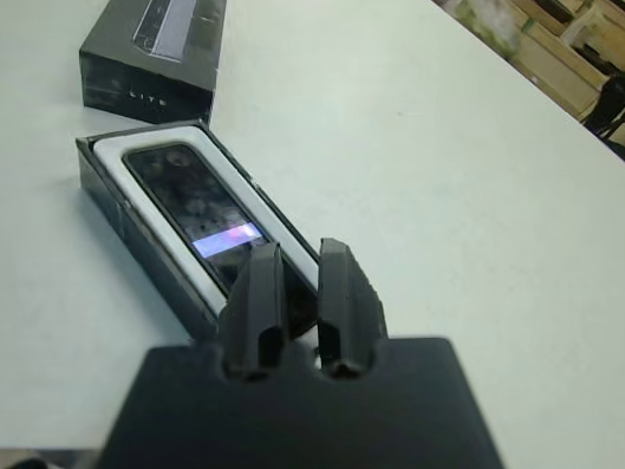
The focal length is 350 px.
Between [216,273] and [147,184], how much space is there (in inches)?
1.59

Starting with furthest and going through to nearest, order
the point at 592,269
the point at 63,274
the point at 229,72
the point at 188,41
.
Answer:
the point at 592,269 → the point at 229,72 → the point at 188,41 → the point at 63,274

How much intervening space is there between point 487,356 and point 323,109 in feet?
0.596

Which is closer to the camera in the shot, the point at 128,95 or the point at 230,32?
the point at 128,95

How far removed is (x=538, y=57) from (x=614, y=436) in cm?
269.1

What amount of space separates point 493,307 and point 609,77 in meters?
2.559

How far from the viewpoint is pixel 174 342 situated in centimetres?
11.1

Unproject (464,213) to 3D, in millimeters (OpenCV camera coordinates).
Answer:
(101, -14, 237)

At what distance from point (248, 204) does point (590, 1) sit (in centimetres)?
316.3

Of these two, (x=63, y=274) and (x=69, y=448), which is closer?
(x=69, y=448)

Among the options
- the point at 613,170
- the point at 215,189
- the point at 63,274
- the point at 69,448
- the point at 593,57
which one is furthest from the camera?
the point at 593,57

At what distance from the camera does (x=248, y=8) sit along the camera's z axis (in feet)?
0.982

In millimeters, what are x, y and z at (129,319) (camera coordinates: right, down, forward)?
(-59, 27, 110)

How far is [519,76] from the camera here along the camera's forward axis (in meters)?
0.538

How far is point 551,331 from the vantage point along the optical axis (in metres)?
0.194

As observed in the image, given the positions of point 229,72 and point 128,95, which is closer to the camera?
point 128,95

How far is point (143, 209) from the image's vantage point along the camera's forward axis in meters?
0.113

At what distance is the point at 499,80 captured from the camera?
1.578 feet

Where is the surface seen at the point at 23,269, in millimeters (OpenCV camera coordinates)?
(-90, 11, 106)

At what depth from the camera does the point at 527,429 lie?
0.476 ft

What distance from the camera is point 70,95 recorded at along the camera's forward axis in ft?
0.528

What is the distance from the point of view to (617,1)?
7.233 feet

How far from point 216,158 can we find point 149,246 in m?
0.047
